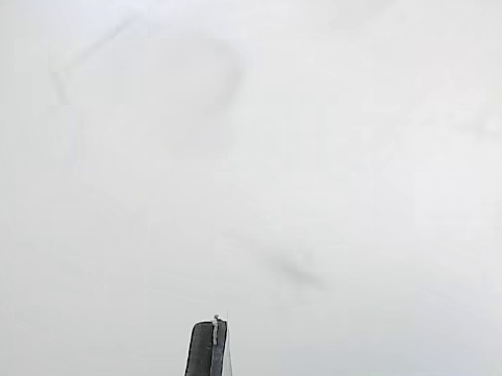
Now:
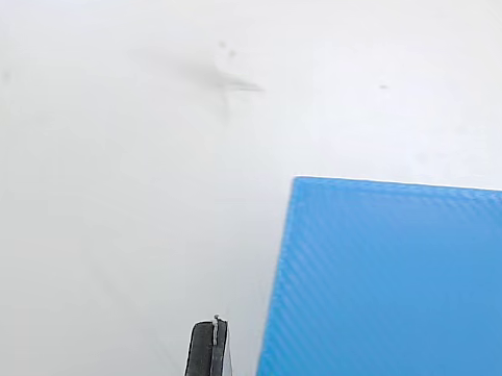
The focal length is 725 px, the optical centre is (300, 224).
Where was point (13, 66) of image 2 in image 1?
[136, 200]
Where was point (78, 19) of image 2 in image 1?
[193, 171]
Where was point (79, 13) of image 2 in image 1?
[195, 166]
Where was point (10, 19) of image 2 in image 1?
[136, 155]
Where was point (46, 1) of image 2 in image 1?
[167, 147]
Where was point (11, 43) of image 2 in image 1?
[136, 178]
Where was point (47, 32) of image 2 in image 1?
[167, 177]
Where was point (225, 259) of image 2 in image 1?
out of view
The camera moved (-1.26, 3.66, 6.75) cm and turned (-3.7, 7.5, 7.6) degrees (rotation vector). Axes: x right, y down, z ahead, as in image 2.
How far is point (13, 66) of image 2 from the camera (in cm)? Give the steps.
Same point in image 1: (136, 200)
Lens distortion: too large to triangulate
Depth by eye: about 22.1 cm
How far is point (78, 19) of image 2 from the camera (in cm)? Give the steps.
Same point in image 1: (193, 171)
Lens distortion: too large to triangulate
Depth by eye: about 22.2 cm
